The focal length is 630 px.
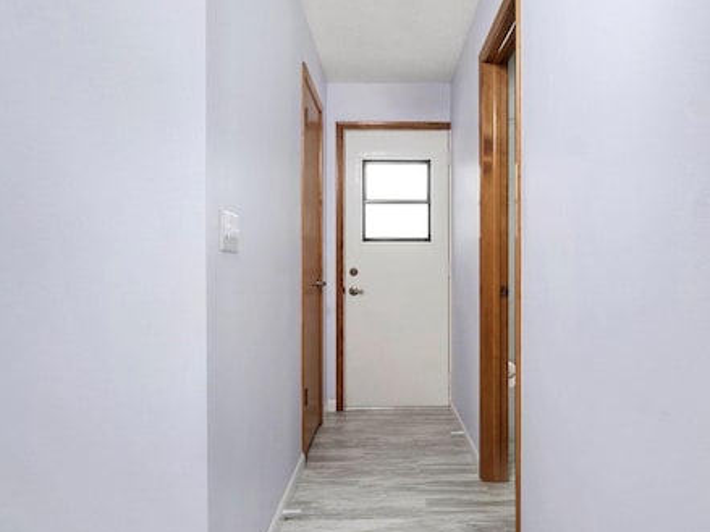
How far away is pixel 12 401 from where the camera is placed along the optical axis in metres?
1.60

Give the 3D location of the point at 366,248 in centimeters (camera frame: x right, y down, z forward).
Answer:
(9, -13, 471)

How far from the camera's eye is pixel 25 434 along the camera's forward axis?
160cm

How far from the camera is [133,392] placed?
1569 mm

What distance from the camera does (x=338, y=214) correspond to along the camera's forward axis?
4.65 meters

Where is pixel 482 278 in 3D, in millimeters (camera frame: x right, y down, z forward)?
(625, 63, 3011)

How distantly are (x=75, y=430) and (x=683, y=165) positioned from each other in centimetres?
147

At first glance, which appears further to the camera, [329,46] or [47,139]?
[329,46]

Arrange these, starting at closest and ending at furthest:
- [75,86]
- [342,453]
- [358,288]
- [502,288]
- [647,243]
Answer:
1. [647,243]
2. [75,86]
3. [502,288]
4. [342,453]
5. [358,288]

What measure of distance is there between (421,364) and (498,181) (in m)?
2.07

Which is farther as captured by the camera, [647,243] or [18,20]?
[18,20]

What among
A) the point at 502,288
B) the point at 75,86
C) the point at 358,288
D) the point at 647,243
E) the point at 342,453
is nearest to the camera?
the point at 647,243

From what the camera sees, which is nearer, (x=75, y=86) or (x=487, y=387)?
(x=75, y=86)

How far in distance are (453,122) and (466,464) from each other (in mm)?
2410

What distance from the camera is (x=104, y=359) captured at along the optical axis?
1574 millimetres

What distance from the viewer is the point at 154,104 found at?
1.54 metres

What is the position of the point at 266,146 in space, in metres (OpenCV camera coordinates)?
(-0.33, -0.45, 2.38)

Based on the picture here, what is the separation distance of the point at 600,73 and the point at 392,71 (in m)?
3.19

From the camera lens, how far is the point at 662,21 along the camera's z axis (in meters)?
1.05

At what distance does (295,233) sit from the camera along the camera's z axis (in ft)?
10.2

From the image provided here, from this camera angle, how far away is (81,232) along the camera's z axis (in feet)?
5.14

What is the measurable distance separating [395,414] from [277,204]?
2365 millimetres

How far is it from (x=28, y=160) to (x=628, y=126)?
1.39 m
